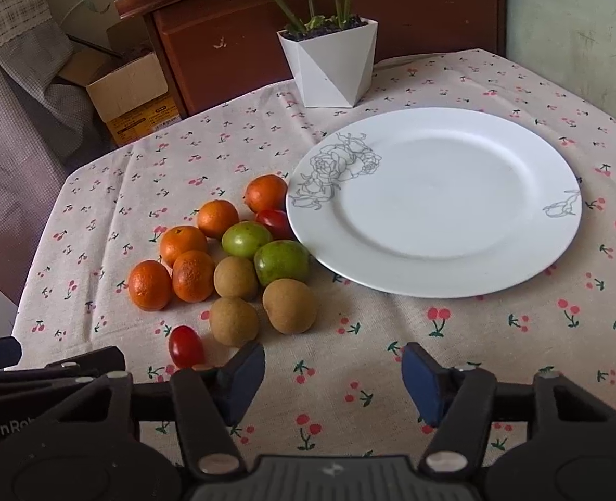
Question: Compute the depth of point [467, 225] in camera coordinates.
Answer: The depth is 0.232 meters.

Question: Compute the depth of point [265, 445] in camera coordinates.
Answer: The depth is 0.170 meters.

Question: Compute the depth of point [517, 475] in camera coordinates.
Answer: The depth is 0.047 meters.

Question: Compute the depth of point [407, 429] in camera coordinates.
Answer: The depth is 0.161 meters.

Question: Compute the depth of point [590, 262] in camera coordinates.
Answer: The depth is 0.195 meters.

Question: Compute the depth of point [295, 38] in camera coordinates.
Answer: The depth is 0.353 meters.

